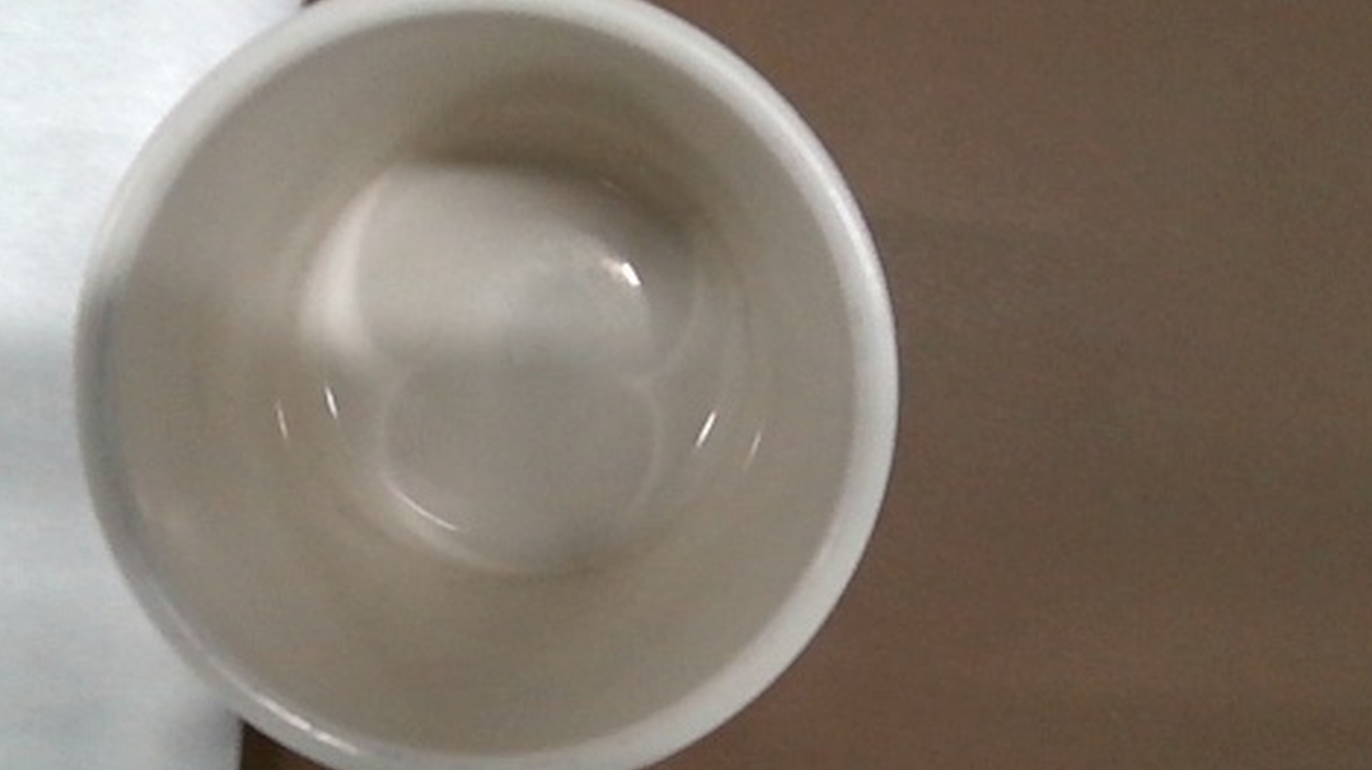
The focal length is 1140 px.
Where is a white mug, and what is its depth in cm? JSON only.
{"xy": [490, 335], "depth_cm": 19.5}
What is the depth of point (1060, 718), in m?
0.240
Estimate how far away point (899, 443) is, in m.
0.237
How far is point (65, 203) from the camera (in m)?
0.231
